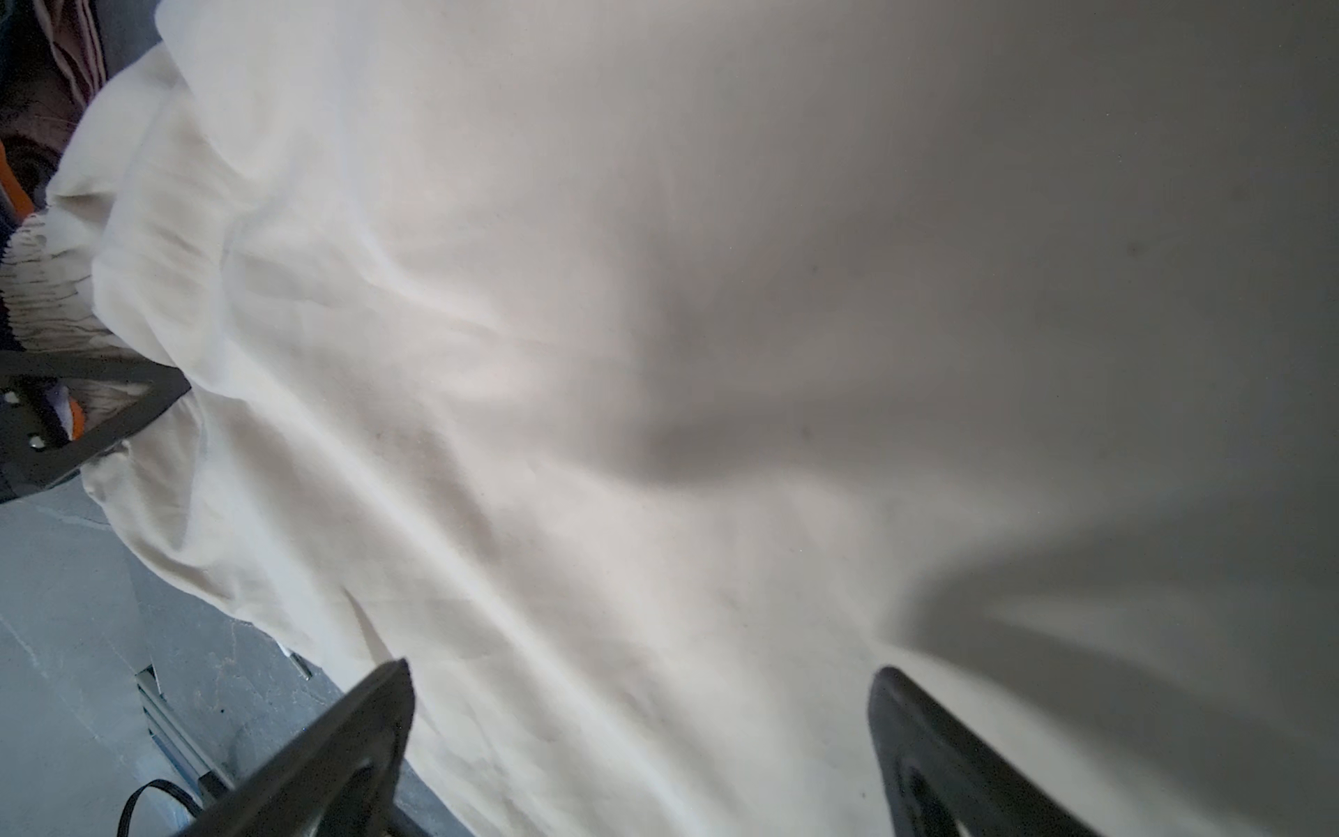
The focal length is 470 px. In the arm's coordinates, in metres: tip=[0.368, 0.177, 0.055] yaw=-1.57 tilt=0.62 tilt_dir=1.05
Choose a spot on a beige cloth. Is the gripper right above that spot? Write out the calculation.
Beige cloth: at (736, 353)
Where the gripper would land: (715, 591)
Offset right in the picture ≈ 0.004 m
Offset up in the picture ≈ 0.060 m
Picture right, in the arm's axes = (cos(yaw), sin(yaw)) = (cos(-1.57), sin(-1.57)) = (0.001, -1.000)
Picture up, in the arm's axes = (-sin(yaw), cos(yaw)) = (1.000, 0.001)
Move = offset right × picture right + offset up × picture up = 0.004 × (0.001, -1.000) + 0.060 × (1.000, 0.001) = (0.060, -0.004) m
Goal = tip + move = (0.368, 0.177) + (0.060, -0.004) = (0.428, 0.173) m
Distance to move = √(0.060² + (-0.004)²) = 0.060 m
Lined up (within 0.02 m)? 0.060 ≥ 0.02, so no
